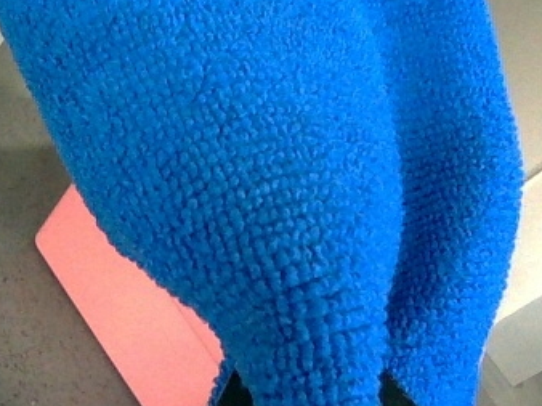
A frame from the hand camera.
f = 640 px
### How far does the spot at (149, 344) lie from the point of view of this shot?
About 46.1 centimetres

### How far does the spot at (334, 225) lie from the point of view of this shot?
About 8.2 centimetres

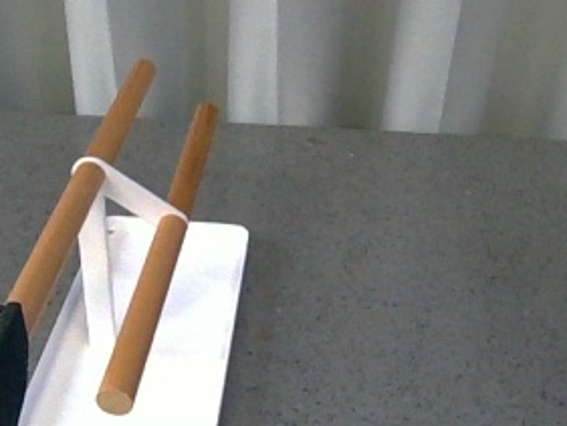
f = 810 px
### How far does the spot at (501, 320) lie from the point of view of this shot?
About 52.0 centimetres

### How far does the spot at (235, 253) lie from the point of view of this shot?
About 55.9 centimetres

